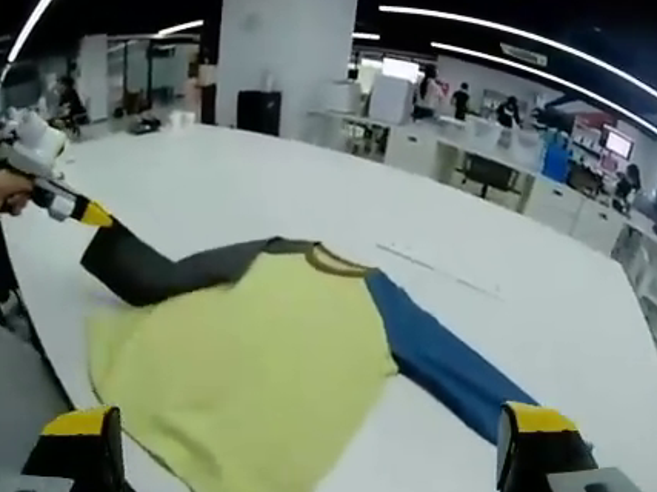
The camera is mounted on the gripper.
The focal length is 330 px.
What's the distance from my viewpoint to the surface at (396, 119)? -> about 2.45 metres
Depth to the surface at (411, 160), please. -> about 2.44 metres
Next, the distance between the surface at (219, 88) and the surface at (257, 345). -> about 3.46 metres
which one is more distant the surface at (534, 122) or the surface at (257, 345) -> the surface at (534, 122)
